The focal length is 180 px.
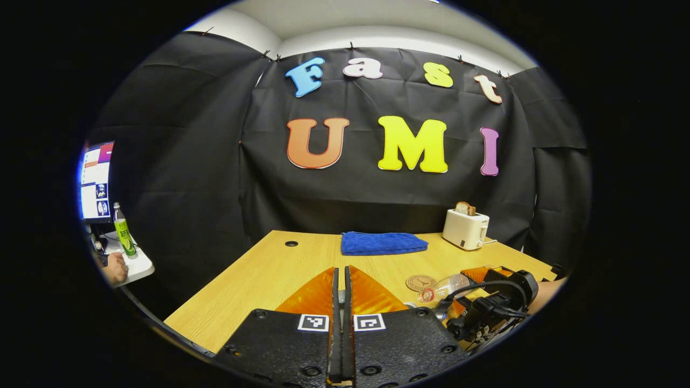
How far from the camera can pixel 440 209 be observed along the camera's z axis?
2.368 feet

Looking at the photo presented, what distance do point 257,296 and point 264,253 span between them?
236mm

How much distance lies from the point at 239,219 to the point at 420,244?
2.766ft

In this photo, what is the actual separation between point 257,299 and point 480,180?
1.034 meters

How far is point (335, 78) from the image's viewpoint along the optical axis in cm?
72.4

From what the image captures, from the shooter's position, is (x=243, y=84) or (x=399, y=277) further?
(x=243, y=84)

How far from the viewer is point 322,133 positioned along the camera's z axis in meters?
0.754

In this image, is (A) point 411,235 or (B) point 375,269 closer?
(B) point 375,269

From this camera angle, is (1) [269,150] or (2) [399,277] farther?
(1) [269,150]

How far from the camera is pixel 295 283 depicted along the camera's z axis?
373 mm

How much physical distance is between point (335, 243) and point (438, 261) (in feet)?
1.317

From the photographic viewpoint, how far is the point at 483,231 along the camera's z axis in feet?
1.647

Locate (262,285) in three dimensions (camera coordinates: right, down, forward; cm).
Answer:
(-20.0, 24.7, 33.9)

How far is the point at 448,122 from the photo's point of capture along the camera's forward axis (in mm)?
668

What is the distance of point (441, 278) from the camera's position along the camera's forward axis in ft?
1.256

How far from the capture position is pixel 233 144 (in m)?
0.686

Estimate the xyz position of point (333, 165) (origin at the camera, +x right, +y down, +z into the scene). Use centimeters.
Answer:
(-4.2, -16.1, 74.8)

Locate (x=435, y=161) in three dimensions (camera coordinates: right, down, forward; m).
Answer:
(0.428, -0.189, 0.700)

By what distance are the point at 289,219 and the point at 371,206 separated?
0.390 m

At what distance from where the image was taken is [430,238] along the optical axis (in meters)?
0.701

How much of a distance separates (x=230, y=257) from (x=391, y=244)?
77.1cm
